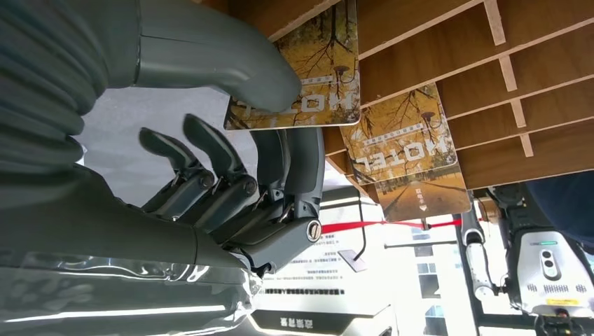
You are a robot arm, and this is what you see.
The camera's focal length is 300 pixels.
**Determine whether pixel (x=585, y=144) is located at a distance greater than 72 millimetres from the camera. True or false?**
true

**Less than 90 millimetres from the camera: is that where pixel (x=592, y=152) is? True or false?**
false

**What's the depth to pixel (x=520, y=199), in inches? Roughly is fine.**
56 inches from the camera.

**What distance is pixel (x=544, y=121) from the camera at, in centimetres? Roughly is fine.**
About 14 centimetres from the camera.

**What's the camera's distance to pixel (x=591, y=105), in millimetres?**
Close to 133 millimetres.

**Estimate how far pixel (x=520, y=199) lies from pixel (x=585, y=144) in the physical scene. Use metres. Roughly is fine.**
~1.58 metres

